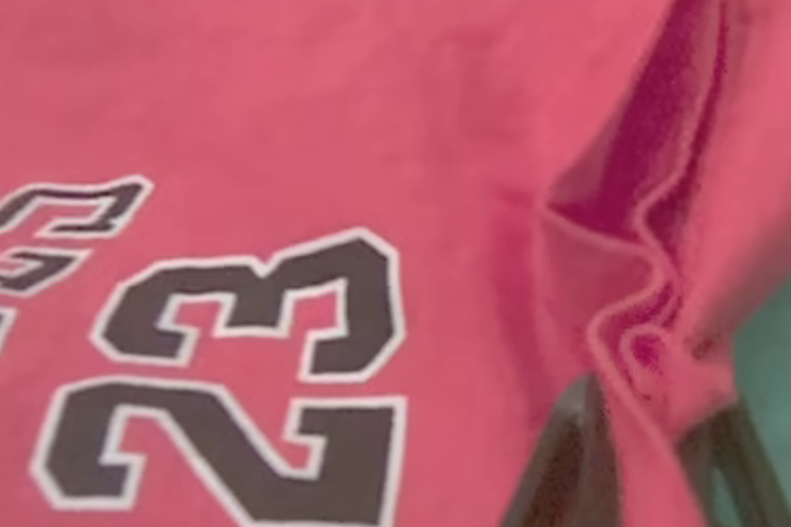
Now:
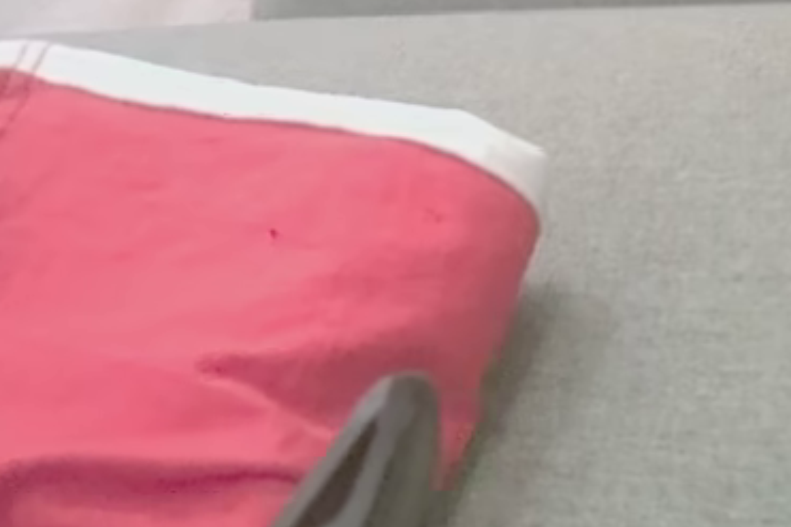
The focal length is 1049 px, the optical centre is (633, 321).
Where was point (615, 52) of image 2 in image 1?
out of view
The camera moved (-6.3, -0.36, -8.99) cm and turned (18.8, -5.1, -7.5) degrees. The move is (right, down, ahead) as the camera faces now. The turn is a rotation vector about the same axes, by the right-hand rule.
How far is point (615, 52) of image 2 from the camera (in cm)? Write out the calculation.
Match in image 1: out of view, so can't triangulate
Estimated depth ≈ 37.3 cm
